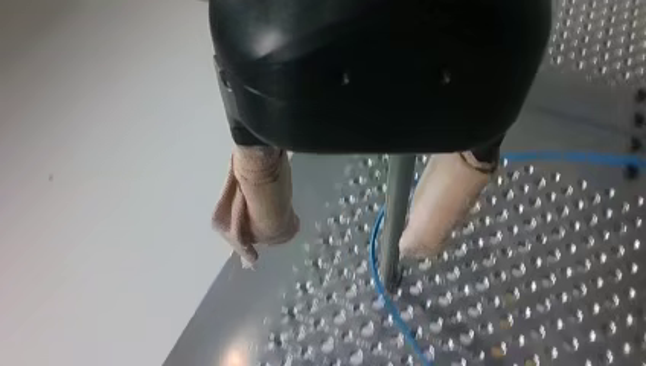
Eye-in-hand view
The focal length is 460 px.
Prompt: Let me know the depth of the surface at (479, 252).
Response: Approximately 0.331 m.

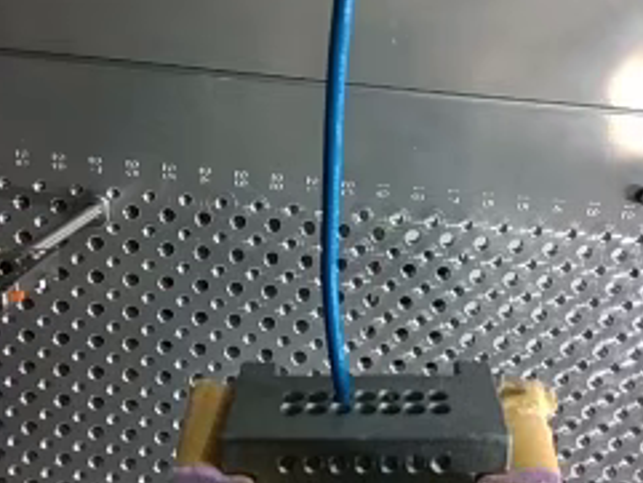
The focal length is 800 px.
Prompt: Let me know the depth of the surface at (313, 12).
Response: Approximately 0.430 m.

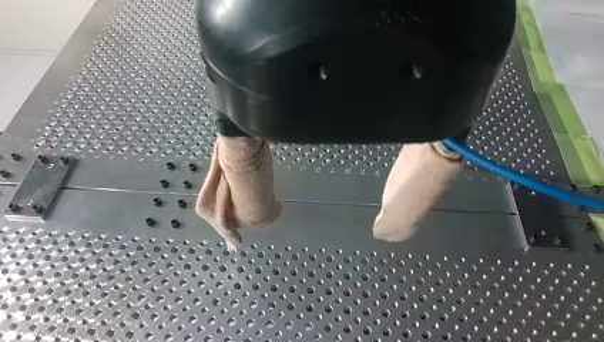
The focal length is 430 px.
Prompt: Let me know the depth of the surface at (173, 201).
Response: Approximately 0.545 m.

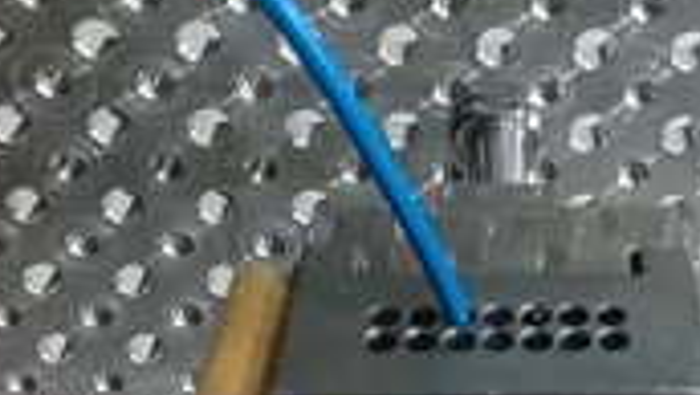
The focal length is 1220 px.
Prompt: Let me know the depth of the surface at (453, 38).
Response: Approximately 0.246 m.

